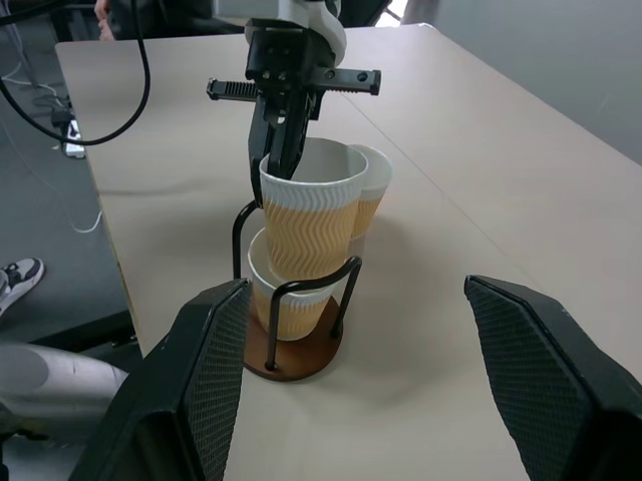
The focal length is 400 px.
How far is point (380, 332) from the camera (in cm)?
37.6
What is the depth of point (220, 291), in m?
0.091
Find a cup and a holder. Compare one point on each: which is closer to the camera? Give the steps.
Cup: at (311, 209), depth ≈ 23.5 cm
Holder: at (306, 356), depth ≈ 34.4 cm
Depths: 23.5 < 34.4
Closer: cup
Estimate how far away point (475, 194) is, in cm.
54.0
